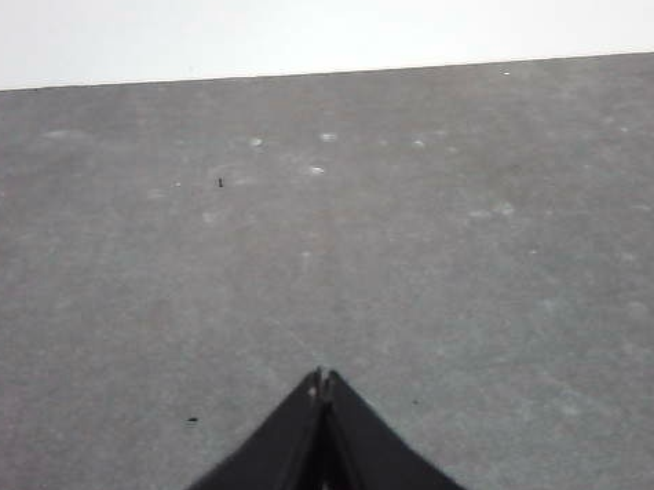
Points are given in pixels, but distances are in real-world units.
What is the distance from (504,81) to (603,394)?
0.479 metres

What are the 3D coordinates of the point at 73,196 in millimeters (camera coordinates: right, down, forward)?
(-195, -37, 482)

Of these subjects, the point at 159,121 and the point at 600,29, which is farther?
the point at 600,29

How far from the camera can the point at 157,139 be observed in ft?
1.898

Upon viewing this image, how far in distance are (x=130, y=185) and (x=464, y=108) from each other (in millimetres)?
333

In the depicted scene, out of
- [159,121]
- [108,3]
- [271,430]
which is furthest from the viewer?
[108,3]

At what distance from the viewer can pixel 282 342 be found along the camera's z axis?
1.073 ft

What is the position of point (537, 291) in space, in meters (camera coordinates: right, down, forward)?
(0.121, 0.027, 0.360)

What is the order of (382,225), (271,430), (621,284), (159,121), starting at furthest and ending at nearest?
(159,121)
(382,225)
(621,284)
(271,430)

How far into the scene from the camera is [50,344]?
329mm

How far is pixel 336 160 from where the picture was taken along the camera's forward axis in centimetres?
52.8

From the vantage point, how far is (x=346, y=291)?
365 millimetres

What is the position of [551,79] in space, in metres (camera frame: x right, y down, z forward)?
(0.246, -0.182, 0.697)

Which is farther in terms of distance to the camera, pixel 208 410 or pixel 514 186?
pixel 514 186

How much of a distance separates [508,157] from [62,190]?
35.9cm

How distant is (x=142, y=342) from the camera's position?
330 mm

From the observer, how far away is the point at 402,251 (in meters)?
0.402

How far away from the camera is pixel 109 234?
0.430 m

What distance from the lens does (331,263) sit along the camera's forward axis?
1.283ft

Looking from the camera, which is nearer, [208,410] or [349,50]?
[208,410]

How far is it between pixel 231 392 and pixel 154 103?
0.449m

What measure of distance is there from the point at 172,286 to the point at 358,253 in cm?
11.7

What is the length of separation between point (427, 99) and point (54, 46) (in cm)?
41.2
